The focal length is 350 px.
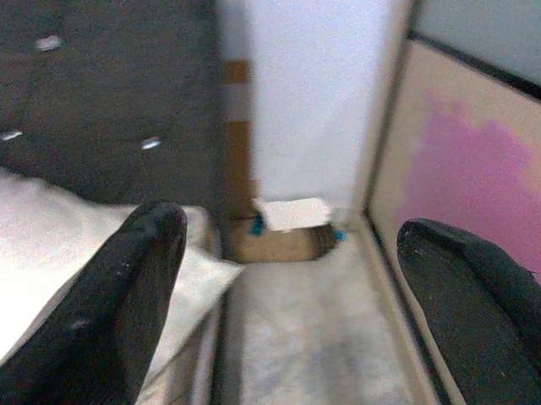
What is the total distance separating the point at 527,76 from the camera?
1.660ft

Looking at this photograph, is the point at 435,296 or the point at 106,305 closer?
the point at 106,305

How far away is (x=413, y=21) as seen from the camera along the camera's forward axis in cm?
84.6

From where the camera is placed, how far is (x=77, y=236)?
0.480 meters

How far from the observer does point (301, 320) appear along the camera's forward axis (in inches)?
38.68

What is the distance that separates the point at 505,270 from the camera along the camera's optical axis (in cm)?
6.7

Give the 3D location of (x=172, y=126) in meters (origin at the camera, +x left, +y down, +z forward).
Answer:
(0.197, -0.151, 0.670)

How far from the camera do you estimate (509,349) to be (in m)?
0.061

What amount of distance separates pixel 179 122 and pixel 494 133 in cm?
56.5

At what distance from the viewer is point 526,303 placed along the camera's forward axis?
0.060m

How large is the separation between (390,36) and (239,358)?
0.945m

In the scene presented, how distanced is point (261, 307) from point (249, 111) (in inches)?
23.00

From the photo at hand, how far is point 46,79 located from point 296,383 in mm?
855

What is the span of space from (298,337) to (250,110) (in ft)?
2.192

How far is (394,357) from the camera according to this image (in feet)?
3.003

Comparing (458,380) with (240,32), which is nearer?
(458,380)

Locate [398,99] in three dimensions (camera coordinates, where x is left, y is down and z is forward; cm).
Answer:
(-34.0, -28.1, 91.8)

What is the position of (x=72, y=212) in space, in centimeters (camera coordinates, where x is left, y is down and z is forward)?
(31.0, 1.4, 52.3)

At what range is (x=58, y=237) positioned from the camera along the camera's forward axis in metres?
0.473

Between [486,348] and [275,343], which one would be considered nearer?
[486,348]

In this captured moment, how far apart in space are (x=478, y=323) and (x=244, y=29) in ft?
3.127

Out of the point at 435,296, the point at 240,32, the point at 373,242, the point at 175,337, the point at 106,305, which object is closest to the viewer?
the point at 106,305

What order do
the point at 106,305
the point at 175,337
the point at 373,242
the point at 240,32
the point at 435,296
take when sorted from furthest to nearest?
the point at 373,242, the point at 240,32, the point at 175,337, the point at 435,296, the point at 106,305
